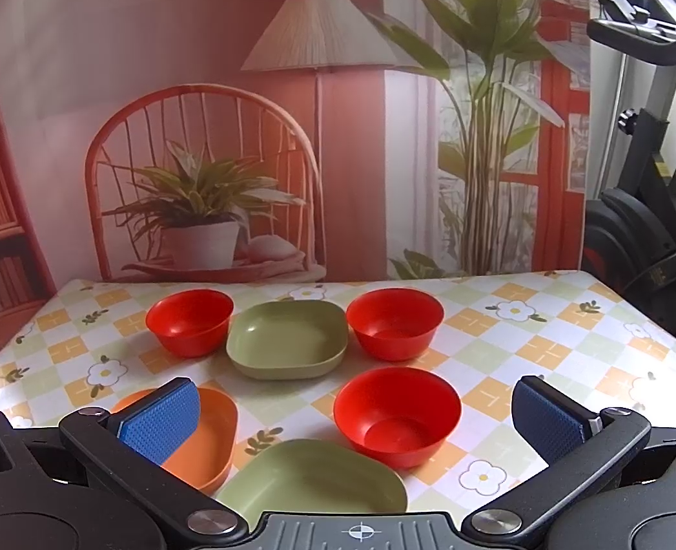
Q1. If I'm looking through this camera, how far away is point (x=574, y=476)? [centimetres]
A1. 6.6

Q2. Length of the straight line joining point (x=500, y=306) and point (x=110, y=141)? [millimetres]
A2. 679

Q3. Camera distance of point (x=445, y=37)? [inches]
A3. 28.5

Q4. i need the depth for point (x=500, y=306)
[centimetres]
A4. 68.1

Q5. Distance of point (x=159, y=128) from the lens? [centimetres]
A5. 73.5

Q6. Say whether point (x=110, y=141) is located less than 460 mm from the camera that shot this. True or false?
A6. false

